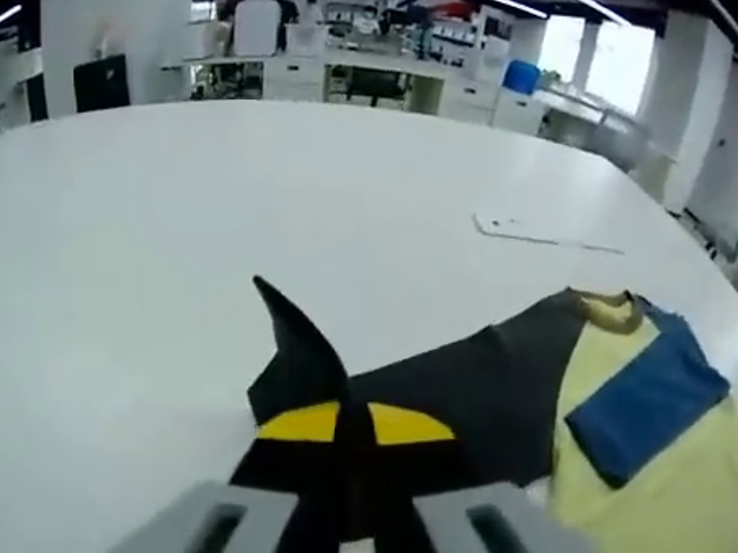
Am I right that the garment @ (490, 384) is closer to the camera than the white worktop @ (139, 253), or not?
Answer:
Yes
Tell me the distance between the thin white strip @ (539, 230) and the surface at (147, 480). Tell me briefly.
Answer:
Best guess: 21.4in.
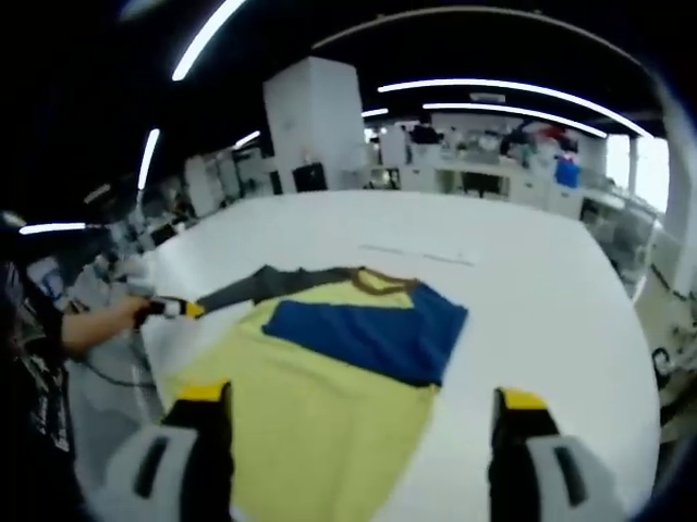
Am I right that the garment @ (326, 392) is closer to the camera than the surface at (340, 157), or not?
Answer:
Yes
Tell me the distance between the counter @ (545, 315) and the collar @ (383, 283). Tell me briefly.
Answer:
Best guess: 12.1in.
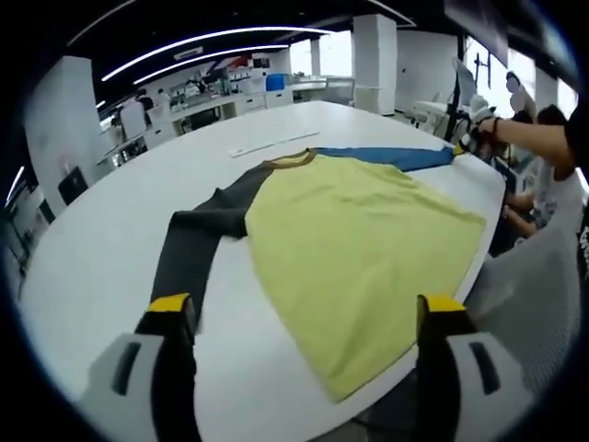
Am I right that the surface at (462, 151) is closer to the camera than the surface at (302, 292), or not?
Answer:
No
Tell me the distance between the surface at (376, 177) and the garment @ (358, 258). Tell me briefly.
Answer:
Best guess: 8.1in.
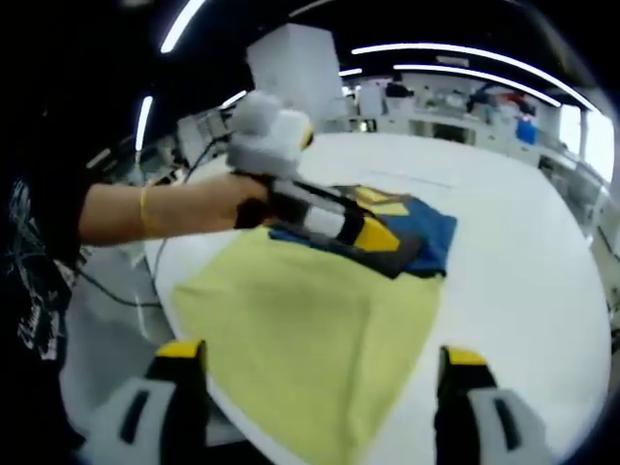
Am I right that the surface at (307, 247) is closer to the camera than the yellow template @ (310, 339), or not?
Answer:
No
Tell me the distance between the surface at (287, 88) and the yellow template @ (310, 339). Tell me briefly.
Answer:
Best guess: 113.8in.
